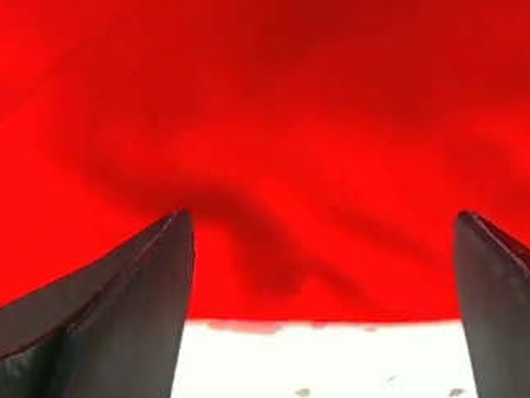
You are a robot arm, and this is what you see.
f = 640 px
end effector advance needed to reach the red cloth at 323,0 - 4 centimeters
